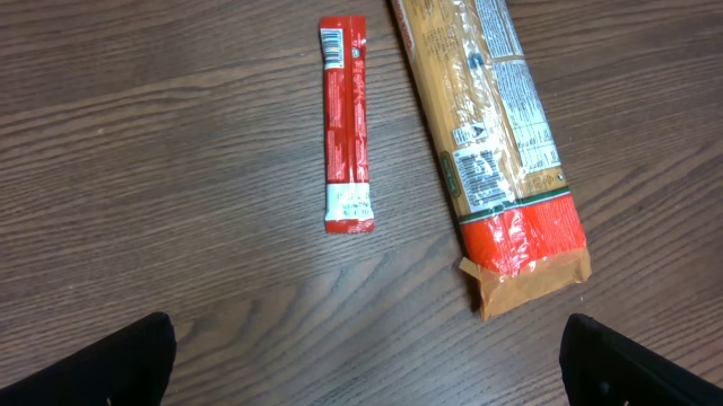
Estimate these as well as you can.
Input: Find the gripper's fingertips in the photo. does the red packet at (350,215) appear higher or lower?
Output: Higher.
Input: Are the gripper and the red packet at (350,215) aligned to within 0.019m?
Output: No.
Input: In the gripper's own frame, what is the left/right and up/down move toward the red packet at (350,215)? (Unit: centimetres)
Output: left: 0.8; down: 4.5
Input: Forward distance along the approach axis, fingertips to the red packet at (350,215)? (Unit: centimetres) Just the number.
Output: 15.0
